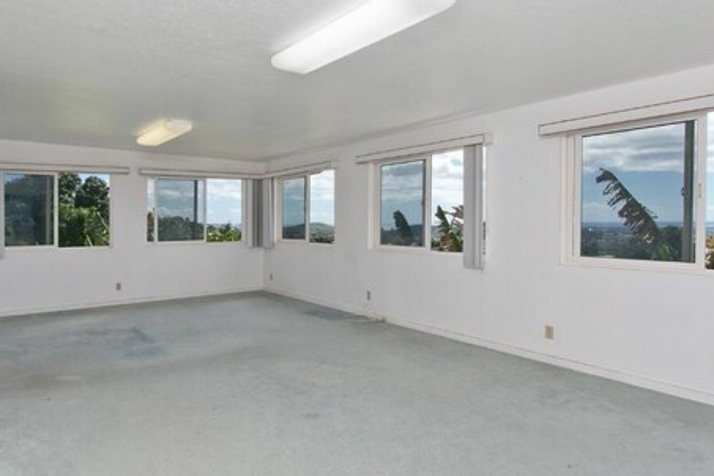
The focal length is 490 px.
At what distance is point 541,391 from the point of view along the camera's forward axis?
134 inches

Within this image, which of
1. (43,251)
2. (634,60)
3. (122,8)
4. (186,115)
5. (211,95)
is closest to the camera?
(122,8)

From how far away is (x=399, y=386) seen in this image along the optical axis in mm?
3390

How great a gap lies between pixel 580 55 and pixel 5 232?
236 inches

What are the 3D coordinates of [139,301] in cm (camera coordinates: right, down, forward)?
(-295, 86, 634)

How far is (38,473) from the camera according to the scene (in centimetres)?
206

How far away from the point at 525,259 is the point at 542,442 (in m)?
1.88

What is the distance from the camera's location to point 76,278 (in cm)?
585

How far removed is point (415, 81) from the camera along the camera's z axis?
344 centimetres

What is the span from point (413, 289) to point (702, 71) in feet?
9.71

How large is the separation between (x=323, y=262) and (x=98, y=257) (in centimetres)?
295

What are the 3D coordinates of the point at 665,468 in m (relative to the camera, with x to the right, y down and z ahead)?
(1.39, 1.05, 2.42)

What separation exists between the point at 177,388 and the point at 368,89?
2.50 metres

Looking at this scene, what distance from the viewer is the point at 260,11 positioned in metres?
2.22

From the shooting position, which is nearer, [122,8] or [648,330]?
[122,8]

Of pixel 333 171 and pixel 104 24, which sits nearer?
pixel 104 24

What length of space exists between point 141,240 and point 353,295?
9.77 ft

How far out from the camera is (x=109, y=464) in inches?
85.8

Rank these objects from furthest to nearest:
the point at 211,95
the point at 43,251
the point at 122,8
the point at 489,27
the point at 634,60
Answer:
the point at 43,251, the point at 211,95, the point at 634,60, the point at 489,27, the point at 122,8

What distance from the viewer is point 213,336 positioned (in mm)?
4645

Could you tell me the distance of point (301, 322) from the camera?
17.7 feet

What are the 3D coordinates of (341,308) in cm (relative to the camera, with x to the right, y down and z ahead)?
(-22, 88, 620)
